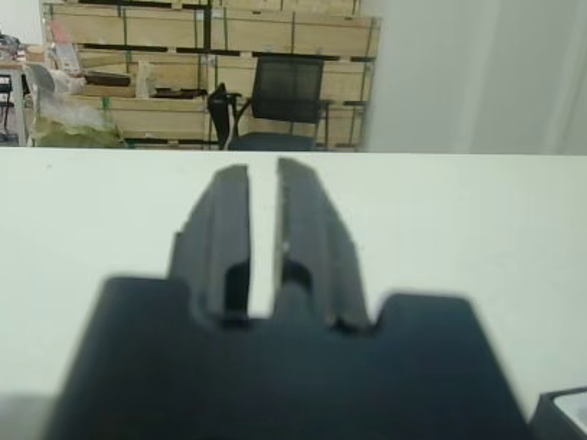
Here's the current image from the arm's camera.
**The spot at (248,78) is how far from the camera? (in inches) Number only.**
101.4

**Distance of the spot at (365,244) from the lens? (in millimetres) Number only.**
369

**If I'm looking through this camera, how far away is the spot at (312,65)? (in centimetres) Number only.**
234.9

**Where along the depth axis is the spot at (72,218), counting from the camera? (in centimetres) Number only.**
37.4

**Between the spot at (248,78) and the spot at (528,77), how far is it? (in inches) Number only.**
61.8

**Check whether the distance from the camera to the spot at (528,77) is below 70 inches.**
No

